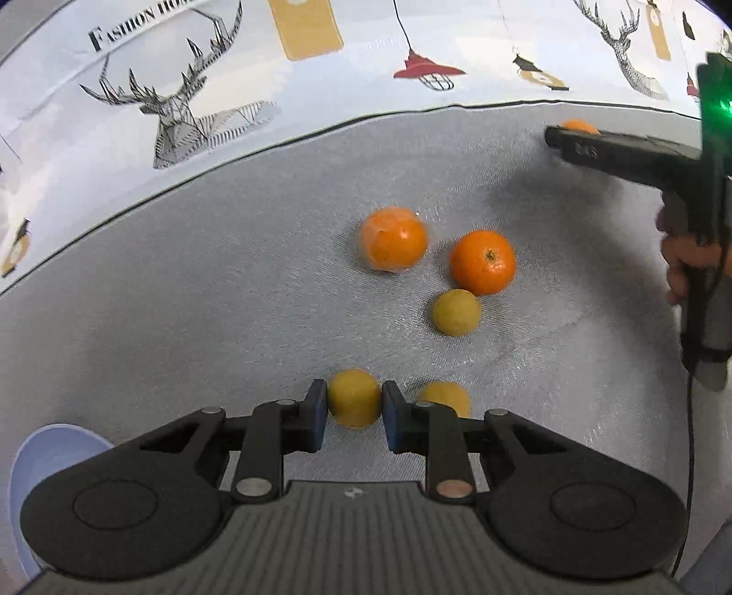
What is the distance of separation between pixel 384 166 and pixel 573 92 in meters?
0.261

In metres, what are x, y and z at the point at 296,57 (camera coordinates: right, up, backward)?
(-0.060, 0.250, -0.271)

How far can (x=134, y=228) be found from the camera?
21.9 cm

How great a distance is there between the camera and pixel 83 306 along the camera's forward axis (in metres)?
0.197

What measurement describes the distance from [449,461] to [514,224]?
0.599 ft

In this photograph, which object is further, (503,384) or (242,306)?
(242,306)

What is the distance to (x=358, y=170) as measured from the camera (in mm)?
225

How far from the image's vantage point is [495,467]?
78 millimetres

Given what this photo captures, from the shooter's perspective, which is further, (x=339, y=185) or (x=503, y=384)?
(x=339, y=185)

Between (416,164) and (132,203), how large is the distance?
229 millimetres

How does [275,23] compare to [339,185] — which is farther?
[275,23]

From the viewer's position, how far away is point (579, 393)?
164mm

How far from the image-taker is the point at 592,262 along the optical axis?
7.59 inches

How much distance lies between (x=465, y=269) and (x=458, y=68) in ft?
0.805

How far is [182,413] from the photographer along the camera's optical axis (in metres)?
0.172

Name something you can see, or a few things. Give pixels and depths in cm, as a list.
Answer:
- grey cloth (183, 297): 19.7 cm
- small yellow fruit (354, 397): 13.5 cm

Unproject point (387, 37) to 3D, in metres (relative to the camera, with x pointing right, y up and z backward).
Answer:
(0.032, 0.281, -0.274)

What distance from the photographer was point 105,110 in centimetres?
24.6
